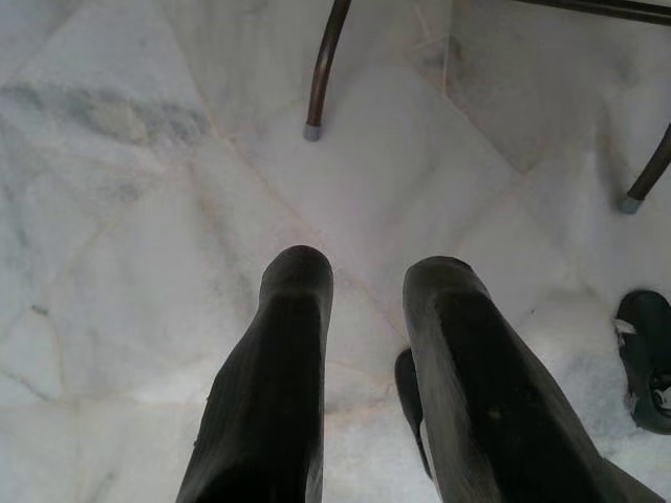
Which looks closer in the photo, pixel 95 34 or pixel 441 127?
pixel 441 127

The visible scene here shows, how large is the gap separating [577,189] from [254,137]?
0.490m

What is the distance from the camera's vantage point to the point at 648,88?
0.611 meters

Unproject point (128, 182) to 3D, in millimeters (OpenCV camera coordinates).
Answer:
(-345, -112, 697)

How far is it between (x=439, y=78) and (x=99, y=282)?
63.2 centimetres

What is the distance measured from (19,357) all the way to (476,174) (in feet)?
2.626

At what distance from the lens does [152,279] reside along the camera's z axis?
0.689 meters

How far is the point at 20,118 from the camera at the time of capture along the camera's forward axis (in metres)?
0.726

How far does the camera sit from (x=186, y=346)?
26.77 inches

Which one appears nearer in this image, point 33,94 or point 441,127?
point 441,127

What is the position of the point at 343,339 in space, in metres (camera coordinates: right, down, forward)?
(0.006, 0.133, 0.652)

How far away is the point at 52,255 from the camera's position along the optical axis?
2.335 feet

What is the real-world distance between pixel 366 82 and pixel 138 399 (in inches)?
24.39

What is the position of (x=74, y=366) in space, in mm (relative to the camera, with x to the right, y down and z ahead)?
(-437, 190, 703)

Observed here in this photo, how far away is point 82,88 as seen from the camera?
2.343 ft

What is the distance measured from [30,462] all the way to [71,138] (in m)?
0.544

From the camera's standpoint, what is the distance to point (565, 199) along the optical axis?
0.620 meters

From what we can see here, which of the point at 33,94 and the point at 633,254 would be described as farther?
the point at 33,94

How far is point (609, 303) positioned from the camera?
610 mm

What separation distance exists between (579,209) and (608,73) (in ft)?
0.660

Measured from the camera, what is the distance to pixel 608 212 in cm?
61.2
